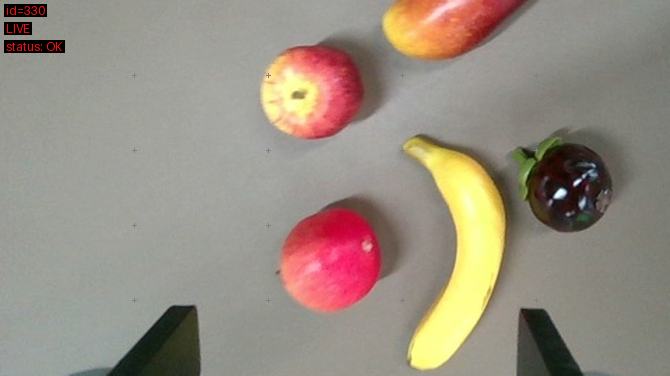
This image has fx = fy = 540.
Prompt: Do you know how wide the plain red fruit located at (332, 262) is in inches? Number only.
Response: 3.1

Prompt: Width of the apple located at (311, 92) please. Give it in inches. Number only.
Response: 2.9

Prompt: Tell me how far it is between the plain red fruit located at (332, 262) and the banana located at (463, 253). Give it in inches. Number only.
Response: 3.8

